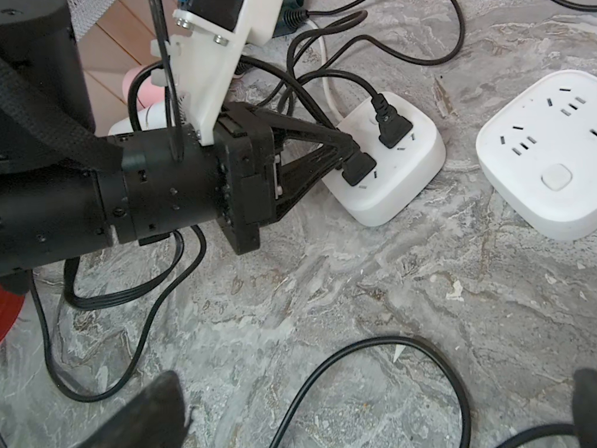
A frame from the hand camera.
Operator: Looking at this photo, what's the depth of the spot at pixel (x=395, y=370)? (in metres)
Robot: 0.267m.
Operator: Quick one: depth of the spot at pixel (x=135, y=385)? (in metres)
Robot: 0.405m.
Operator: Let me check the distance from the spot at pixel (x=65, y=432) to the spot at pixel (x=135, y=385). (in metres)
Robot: 0.078m.
